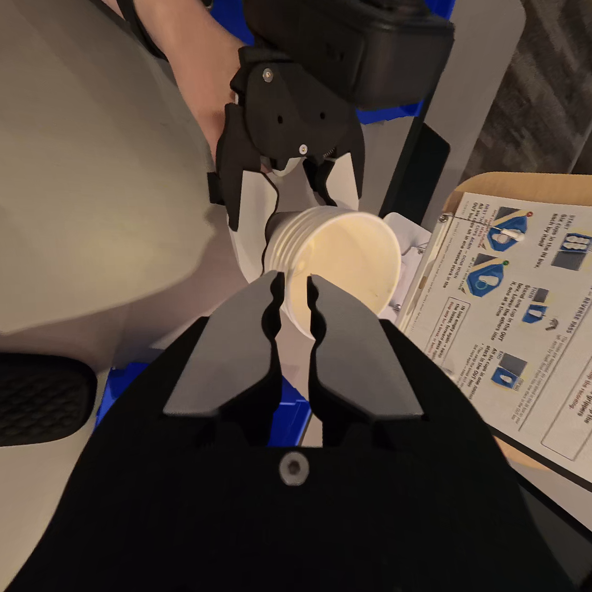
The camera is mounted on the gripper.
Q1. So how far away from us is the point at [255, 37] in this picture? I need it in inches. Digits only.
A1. 5.3

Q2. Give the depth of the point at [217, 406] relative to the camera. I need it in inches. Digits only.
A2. 2.5

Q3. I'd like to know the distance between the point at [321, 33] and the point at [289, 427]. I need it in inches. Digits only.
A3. 19.1

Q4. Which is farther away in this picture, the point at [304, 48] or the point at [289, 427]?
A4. point at [289, 427]

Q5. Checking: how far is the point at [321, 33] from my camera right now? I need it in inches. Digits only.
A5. 3.6

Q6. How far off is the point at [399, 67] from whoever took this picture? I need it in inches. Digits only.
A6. 3.3

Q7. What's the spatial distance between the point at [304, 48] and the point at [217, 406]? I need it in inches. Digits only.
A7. 5.5

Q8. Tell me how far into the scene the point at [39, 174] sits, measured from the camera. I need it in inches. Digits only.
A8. 10.8

